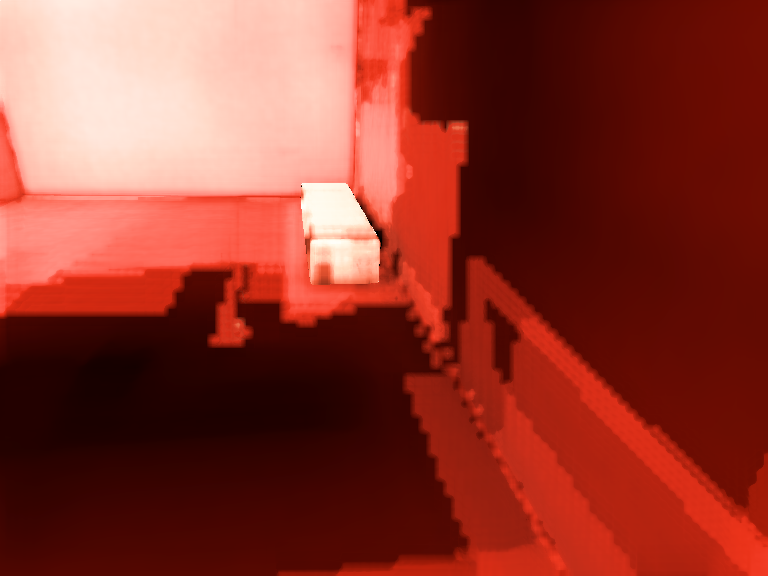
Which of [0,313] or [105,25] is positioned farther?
[105,25]

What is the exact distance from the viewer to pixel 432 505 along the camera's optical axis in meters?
0.102

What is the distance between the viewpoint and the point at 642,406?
6.9 centimetres

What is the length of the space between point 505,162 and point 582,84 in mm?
30

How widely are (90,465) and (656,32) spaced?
0.434 ft

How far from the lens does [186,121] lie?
321 millimetres

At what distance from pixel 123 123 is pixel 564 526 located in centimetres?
33.8

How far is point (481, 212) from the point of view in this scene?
0.124m

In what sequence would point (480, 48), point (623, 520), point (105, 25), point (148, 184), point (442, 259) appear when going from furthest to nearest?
point (148, 184) → point (105, 25) → point (442, 259) → point (480, 48) → point (623, 520)

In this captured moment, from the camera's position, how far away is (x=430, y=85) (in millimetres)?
164

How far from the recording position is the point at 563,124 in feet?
0.283

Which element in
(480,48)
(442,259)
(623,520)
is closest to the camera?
(623,520)

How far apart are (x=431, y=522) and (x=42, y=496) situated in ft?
0.262

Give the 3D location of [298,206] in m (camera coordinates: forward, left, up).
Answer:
(0.330, 0.058, 0.056)

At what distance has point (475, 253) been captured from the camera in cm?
12.8

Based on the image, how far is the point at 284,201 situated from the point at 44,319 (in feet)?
0.635

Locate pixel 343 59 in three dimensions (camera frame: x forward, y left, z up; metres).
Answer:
(0.323, 0.027, 0.153)

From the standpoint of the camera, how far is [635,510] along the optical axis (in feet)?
0.231

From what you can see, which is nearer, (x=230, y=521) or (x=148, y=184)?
(x=230, y=521)

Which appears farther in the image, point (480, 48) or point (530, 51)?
point (480, 48)

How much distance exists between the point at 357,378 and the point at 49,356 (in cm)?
9.4

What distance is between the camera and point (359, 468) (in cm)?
11.1

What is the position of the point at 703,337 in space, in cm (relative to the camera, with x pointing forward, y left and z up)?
(5.8, -3.8, -0.6)
